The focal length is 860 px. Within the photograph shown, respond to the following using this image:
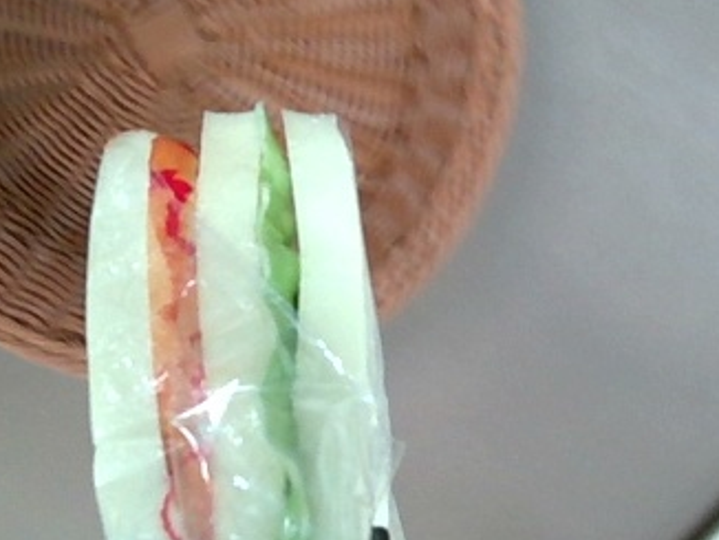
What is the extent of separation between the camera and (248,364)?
0.444ft

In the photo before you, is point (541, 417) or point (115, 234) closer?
point (115, 234)

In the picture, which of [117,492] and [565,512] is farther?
[565,512]

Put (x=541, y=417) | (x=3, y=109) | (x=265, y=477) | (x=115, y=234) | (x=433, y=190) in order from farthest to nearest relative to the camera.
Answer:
1. (x=541, y=417)
2. (x=3, y=109)
3. (x=433, y=190)
4. (x=115, y=234)
5. (x=265, y=477)

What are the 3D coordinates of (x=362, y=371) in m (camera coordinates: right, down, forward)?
(0.001, 0.017, 0.139)

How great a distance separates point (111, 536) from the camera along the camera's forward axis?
12.6cm

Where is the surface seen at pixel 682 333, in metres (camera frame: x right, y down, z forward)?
(0.162, 0.032, 0.423)

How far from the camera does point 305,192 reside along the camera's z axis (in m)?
0.15

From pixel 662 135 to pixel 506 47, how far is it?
0.360ft

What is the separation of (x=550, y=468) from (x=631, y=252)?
12.5cm

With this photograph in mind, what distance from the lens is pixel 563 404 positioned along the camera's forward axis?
1.442 ft

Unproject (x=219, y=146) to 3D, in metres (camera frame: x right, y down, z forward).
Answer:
(-0.026, -0.023, 0.158)

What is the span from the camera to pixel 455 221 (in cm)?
34.7

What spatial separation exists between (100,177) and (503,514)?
364 mm

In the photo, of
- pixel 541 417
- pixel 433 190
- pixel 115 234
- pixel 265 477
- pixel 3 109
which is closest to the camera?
pixel 265 477

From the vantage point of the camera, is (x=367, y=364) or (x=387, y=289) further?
(x=387, y=289)

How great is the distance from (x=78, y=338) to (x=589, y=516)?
0.926ft

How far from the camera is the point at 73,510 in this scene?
47.4 cm

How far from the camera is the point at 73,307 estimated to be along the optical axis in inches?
15.48

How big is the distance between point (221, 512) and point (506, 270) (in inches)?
12.08

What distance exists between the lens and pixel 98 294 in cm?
14.3

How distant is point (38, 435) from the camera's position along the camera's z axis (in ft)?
1.50

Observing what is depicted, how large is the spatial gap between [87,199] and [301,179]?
26.9cm
